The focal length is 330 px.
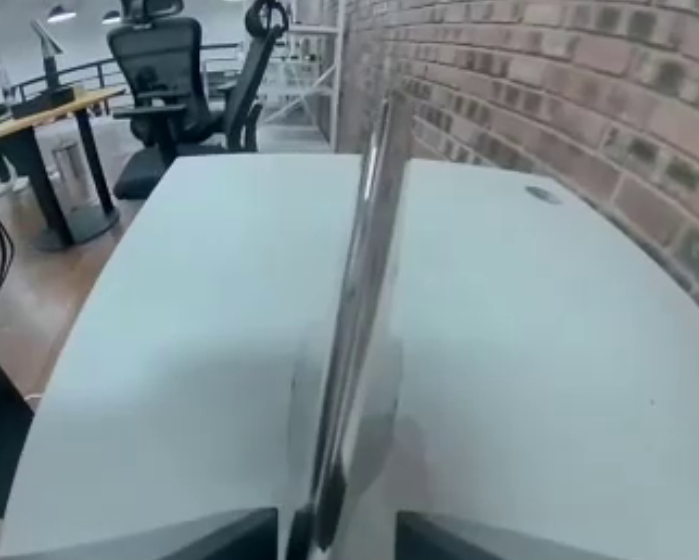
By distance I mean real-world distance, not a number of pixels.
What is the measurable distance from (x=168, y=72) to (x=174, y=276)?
67.32 inches

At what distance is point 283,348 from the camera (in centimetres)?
17.4

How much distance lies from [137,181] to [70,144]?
1.425 meters

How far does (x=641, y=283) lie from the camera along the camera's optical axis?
0.286 meters

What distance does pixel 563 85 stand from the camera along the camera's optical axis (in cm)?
48.6

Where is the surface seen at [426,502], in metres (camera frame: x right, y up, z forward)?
(0.033, -0.092, 0.115)

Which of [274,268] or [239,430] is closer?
[239,430]

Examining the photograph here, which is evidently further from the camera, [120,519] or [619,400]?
[619,400]

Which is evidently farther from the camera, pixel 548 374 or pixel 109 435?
pixel 548 374

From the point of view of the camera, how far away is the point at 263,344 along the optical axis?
0.175m

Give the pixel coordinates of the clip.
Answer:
(350,335)

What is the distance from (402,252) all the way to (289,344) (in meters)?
0.130

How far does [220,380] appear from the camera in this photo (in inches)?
6.03

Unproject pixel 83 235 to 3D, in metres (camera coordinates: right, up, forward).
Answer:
(-1.506, 0.313, 1.581)

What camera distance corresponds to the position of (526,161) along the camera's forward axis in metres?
0.598

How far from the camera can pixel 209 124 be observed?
167.2 centimetres

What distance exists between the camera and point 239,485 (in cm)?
11.3

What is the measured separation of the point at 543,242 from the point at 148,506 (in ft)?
1.257
